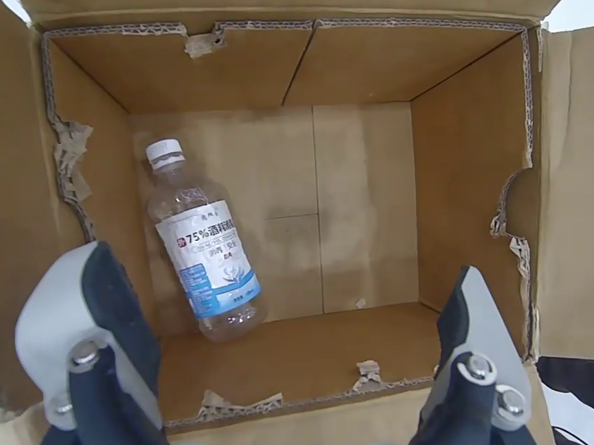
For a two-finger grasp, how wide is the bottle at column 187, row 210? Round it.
6 centimeters
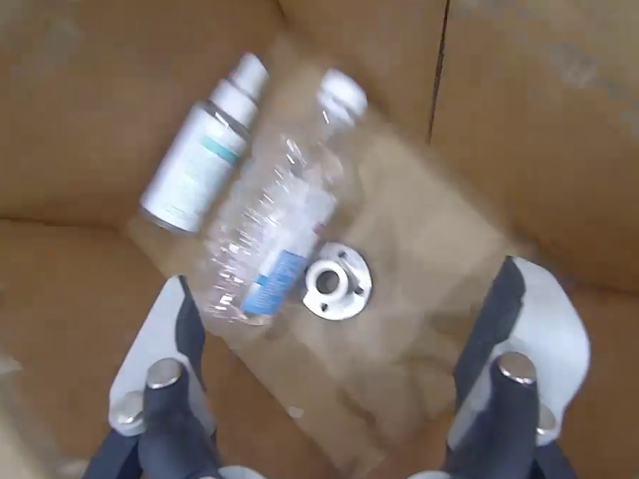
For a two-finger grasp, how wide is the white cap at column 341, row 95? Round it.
2 centimeters
